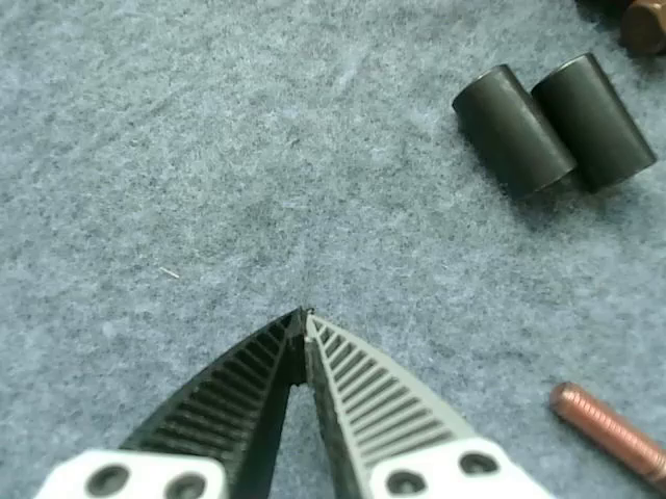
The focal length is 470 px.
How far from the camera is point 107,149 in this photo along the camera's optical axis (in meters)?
0.15

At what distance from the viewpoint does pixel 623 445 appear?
0.403 ft

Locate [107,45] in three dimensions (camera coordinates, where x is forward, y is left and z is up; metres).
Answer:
(0.151, 0.072, 0.065)

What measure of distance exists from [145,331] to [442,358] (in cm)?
8.8

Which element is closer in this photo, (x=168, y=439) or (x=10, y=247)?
(x=168, y=439)

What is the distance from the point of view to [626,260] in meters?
0.13

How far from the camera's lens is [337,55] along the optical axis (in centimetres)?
14.5

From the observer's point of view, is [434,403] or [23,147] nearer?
[434,403]

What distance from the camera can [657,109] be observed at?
137 millimetres

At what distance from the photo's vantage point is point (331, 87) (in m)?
0.14

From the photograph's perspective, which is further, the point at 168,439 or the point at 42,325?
the point at 42,325

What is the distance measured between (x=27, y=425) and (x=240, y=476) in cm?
10.2

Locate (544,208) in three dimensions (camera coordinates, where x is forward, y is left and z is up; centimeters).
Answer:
(13.7, -6.2, 1.2)

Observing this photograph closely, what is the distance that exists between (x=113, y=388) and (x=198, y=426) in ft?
0.23

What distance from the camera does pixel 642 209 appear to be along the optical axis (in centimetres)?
13.5

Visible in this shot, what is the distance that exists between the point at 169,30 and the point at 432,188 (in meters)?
0.10

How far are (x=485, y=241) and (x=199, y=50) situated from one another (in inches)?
4.18

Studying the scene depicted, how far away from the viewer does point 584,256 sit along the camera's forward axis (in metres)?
0.14

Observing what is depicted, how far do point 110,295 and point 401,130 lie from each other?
0.331ft

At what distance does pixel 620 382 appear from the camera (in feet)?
0.43

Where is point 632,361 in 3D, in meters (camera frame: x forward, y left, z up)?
(0.131, -0.084, -0.031)
